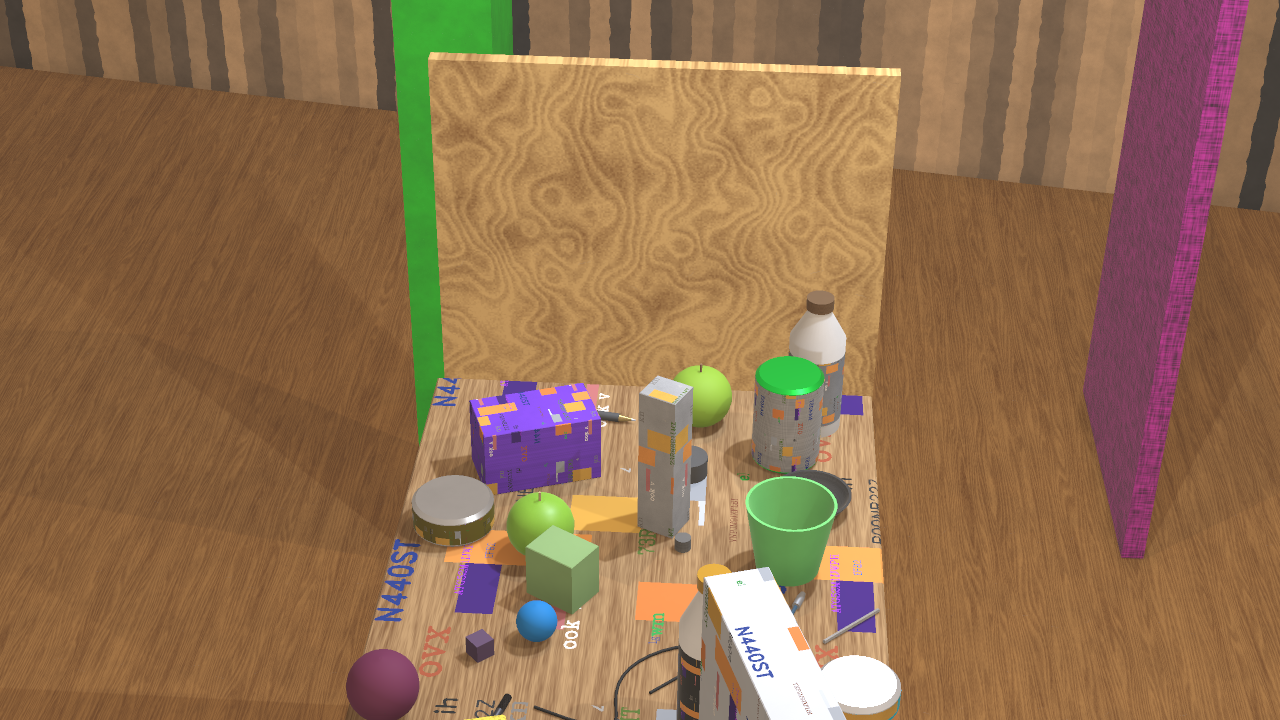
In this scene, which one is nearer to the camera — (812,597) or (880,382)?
(812,597)

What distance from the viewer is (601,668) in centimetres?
186.7

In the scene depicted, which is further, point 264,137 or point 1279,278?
point 264,137

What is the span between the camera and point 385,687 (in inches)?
69.38

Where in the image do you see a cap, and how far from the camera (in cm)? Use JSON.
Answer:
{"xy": [682, 542], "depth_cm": 200.9}

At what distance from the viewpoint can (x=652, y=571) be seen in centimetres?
199.0

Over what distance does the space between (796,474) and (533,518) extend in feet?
1.010

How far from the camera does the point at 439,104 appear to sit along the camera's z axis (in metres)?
2.211

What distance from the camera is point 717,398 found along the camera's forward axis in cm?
217.0

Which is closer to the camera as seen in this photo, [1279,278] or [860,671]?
[860,671]

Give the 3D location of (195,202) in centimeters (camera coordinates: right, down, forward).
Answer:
(-102.6, -36.3, 453.3)

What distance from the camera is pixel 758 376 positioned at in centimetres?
209.7

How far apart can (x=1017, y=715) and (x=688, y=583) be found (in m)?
1.318

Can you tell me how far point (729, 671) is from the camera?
5.276 feet

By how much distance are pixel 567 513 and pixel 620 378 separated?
0.434 m

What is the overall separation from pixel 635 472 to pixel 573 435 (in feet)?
0.302

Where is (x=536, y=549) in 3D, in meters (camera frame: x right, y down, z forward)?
(-0.101, 0.186, 1.924)

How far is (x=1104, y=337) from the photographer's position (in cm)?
369.9
